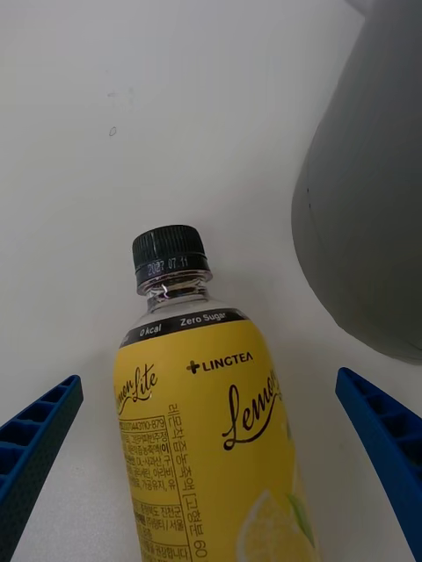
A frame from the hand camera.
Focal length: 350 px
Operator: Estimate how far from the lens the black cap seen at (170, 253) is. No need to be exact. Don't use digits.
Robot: one hundred thirty-five millimetres
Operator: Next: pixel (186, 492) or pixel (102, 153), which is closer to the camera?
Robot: pixel (186, 492)
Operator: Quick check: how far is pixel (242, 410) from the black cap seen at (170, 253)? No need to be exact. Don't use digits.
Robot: sixty-four millimetres
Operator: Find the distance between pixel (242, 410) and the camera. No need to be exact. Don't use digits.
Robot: one hundred nine millimetres
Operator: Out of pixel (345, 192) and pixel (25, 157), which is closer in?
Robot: pixel (345, 192)
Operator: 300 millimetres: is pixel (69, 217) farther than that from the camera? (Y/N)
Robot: N
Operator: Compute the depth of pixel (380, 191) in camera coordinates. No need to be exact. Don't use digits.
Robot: one hundred two millimetres
